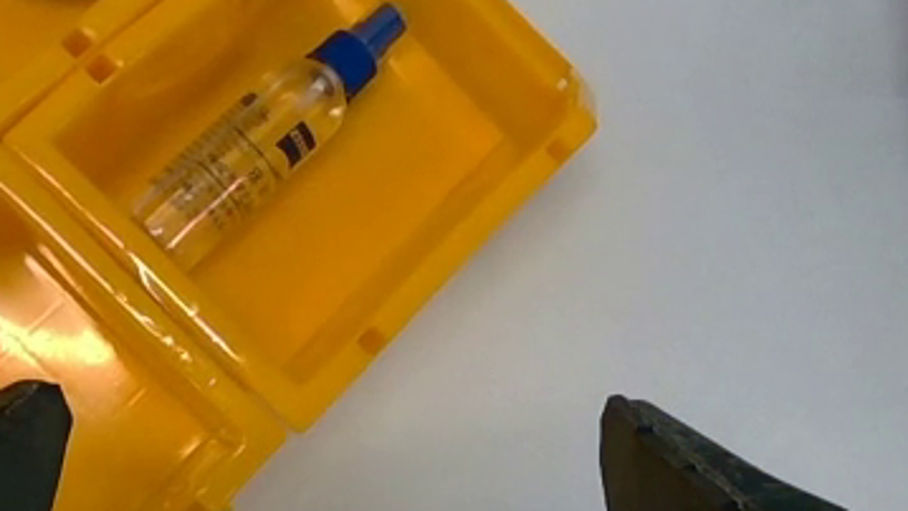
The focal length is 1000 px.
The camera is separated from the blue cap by 14.1 inches.
